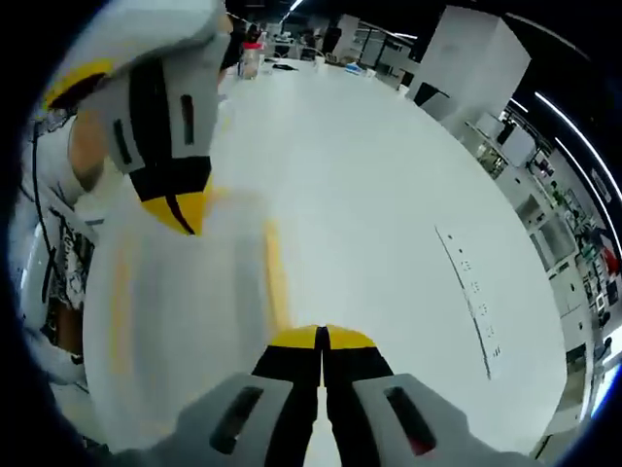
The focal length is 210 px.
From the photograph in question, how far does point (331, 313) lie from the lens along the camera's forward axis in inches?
7.85

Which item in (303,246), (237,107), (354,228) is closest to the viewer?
(303,246)

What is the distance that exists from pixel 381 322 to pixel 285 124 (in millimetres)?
422

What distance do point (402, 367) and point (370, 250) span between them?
0.149m

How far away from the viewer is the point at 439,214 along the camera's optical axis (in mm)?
344

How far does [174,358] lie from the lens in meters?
0.131

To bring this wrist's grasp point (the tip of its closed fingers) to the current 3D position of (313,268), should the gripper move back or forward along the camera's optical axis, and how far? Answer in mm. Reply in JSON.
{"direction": "forward", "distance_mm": 96}

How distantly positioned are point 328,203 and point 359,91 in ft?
2.607

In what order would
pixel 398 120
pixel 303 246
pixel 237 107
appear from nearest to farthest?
pixel 303 246, pixel 237 107, pixel 398 120

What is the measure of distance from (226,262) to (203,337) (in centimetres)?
8.4

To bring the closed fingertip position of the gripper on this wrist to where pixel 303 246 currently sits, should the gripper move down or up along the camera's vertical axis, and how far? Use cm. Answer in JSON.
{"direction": "up", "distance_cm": 4.5}

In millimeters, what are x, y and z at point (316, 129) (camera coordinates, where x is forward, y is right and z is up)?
(412, -15, 238)

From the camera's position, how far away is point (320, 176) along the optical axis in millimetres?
316

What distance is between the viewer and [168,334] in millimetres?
142

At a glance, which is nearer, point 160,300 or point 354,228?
point 160,300

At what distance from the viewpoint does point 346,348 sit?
0.265 feet

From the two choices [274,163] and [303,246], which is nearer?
[303,246]

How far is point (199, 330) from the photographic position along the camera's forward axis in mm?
156

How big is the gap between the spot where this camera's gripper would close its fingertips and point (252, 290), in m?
0.106

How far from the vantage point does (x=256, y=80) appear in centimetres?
59.7

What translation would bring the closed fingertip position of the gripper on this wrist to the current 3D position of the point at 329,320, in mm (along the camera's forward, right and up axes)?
(67, -4, -28)

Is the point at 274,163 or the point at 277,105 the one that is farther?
the point at 277,105

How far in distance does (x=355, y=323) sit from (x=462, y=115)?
2830 millimetres

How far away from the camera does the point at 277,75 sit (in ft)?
2.267

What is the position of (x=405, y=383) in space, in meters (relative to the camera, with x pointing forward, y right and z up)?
(0.053, 0.028, -0.050)

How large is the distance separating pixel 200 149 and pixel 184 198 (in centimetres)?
3.3

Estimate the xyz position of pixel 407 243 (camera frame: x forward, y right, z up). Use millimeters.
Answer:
(279, 122, -9)
